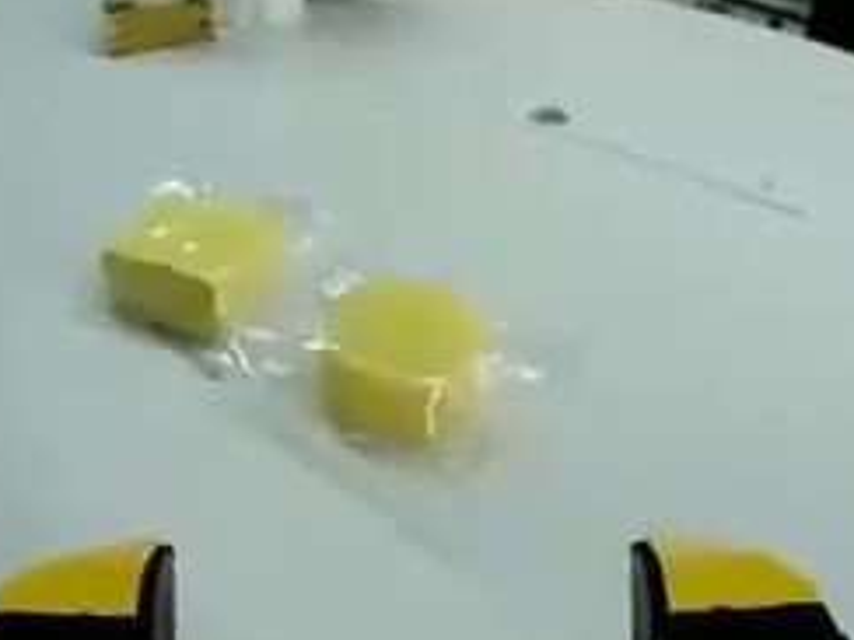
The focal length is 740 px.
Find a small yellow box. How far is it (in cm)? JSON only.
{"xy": [407, 344], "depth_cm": 33.9}
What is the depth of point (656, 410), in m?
0.349
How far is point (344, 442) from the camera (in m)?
0.332
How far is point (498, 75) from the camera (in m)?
0.759
